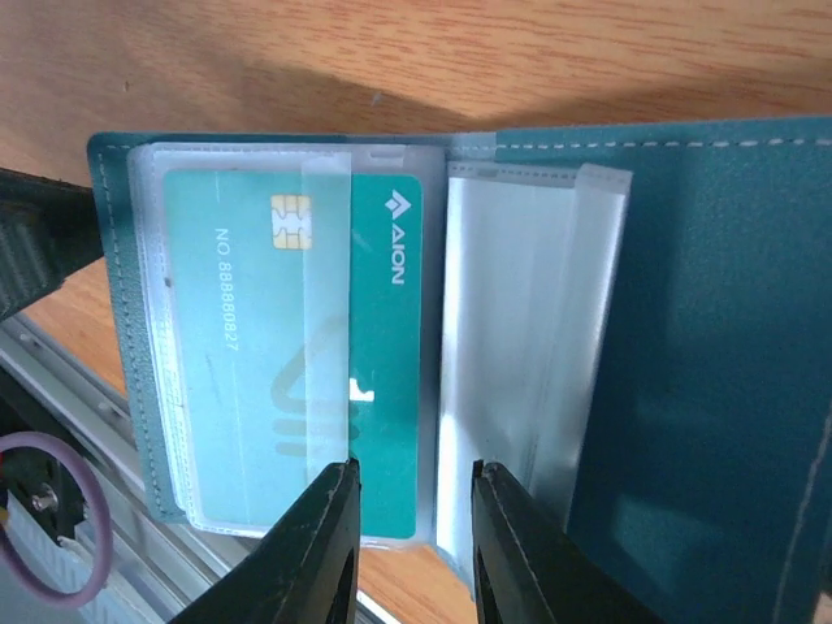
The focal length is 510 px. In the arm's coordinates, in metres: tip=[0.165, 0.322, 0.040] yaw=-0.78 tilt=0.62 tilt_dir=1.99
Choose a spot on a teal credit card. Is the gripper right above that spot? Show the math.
Teal credit card: at (295, 289)
Spot straight below the gripper: (449, 459)
Gap right in the picture ≈ -0.032 m
Gap up in the picture ≈ 0.034 m
Picture right, in the arm's axes = (cos(yaw), sin(yaw)) = (cos(-0.78), sin(-0.78)) = (0.711, -0.703)
Picture up, in the arm's axes = (-sin(yaw), cos(yaw)) = (0.703, 0.711)
Move = gap right · picture right + gap up · picture up = -0.032 · (0.711, -0.703) + 0.034 · (0.703, 0.711) = (0.001, 0.047) m
Goal = tip + move = (0.165, 0.322) + (0.001, 0.047) = (0.166, 0.369) m
Distance to move = √(0.001² + 0.047²) = 0.047 m
Lined up (within 0.02 m)? 0.047 ≥ 0.02, so no
